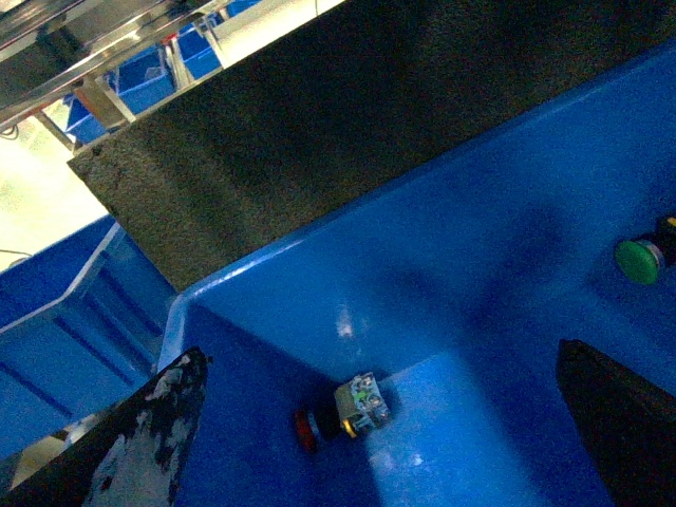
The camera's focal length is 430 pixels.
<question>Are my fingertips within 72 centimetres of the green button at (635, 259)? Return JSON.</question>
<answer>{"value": true}</answer>
